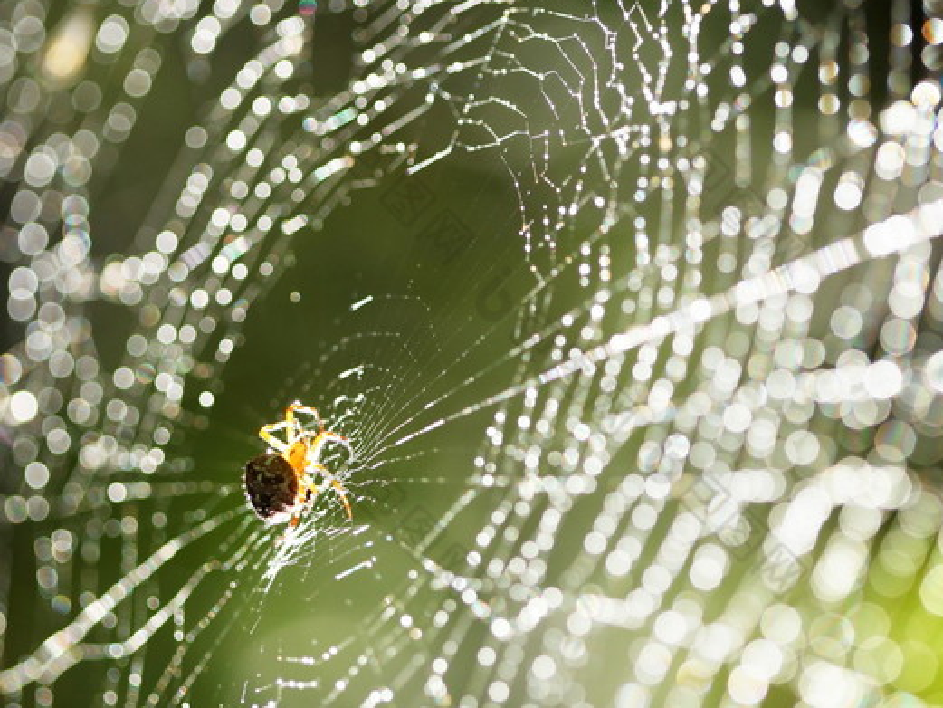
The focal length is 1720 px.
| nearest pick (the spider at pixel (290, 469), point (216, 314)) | the spider at pixel (290, 469) |
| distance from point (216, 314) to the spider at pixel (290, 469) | 65 mm |
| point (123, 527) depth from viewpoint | 257 mm |
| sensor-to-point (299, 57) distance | 254 mm |
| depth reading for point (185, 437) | 250 mm |
